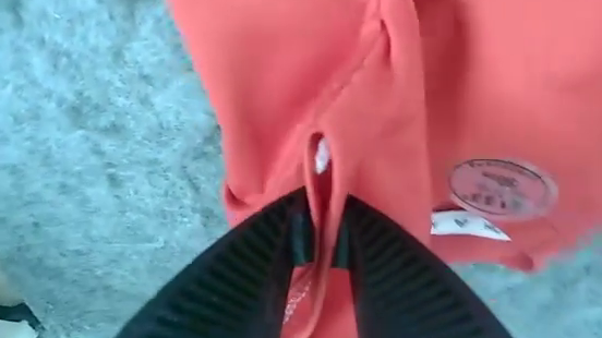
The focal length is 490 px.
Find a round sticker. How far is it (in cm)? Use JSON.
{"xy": [502, 185], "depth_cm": 18.0}
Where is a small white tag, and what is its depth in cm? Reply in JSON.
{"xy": [464, 226], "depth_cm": 18.9}
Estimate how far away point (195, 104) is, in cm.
18.7
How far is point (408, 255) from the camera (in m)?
0.106
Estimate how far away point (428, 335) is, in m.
0.084
